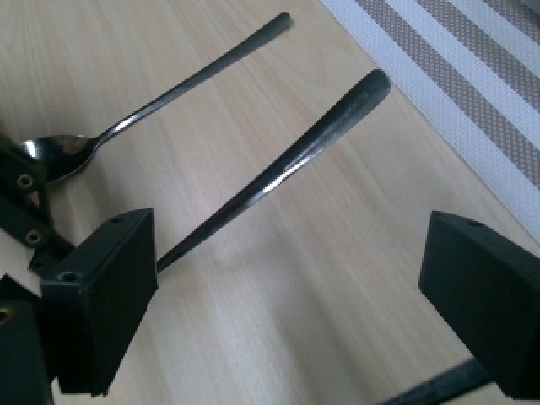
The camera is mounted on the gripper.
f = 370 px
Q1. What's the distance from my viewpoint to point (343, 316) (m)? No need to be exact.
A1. About 0.15 metres

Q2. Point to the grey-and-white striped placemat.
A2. (503, 108)

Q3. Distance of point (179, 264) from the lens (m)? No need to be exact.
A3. About 0.18 metres

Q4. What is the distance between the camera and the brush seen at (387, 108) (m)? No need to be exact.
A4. Brush not visible

